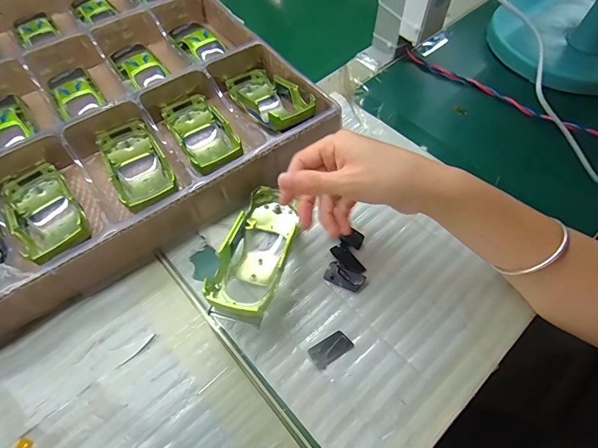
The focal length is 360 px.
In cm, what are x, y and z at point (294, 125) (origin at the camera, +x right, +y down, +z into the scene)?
(-0.4, -9.9, 35.7)

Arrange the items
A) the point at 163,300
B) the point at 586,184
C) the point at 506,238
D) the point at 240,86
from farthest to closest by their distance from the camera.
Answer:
1. the point at 240,86
2. the point at 586,184
3. the point at 163,300
4. the point at 506,238

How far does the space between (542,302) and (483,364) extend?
0.225ft

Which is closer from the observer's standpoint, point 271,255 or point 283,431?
point 283,431

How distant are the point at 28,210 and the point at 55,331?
127 mm

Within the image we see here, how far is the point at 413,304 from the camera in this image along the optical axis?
0.31 meters

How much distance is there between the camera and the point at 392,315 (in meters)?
0.30

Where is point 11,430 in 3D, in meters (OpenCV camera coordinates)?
(-0.212, 0.153, 0.264)

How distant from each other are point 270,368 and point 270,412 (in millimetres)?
31

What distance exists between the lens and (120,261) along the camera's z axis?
0.31 meters

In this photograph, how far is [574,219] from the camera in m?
0.37

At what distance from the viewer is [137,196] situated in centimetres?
35.8

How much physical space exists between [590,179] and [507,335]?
197mm

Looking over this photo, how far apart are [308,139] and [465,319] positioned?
215mm

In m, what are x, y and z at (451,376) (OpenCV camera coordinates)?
(0.118, 0.118, 0.277)

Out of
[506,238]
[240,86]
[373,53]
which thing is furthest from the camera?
[373,53]

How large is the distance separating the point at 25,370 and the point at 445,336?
339mm

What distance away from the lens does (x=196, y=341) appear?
296 millimetres

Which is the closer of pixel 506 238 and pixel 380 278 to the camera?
pixel 506 238

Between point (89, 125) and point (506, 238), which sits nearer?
point (506, 238)

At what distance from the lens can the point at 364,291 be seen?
1.022ft

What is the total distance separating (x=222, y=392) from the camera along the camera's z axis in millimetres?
275

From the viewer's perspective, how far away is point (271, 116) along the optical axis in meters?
0.35
